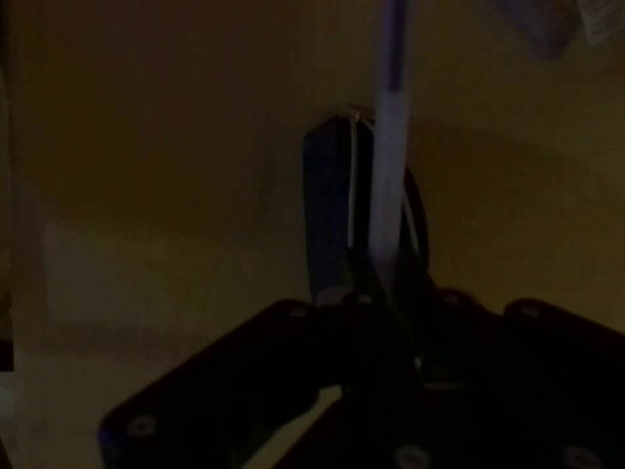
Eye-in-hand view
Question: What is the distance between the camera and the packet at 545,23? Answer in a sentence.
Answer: The camera is 31.0 cm from the packet at 545,23.

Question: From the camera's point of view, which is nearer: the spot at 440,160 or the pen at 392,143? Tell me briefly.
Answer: Looks like the pen at 392,143.

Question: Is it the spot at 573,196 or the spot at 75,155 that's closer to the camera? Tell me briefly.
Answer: The spot at 75,155, by the look of it.

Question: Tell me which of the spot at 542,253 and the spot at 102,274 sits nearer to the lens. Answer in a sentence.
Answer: I'd say the spot at 102,274.

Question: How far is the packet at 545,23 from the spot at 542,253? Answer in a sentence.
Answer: My estimate is 17.9 cm.

